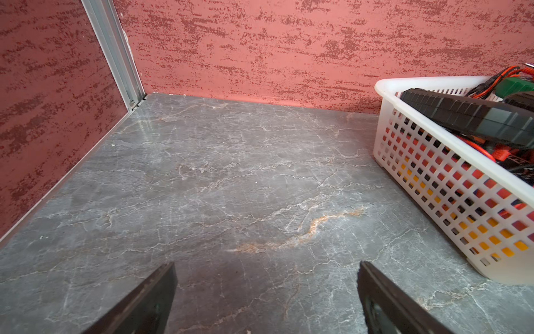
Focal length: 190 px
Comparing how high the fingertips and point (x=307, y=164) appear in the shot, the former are lower.
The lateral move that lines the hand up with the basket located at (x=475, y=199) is 196 millimetres to the right.
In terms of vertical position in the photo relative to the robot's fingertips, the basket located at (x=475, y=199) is further up.
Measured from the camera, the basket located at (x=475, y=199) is 175 millimetres away.
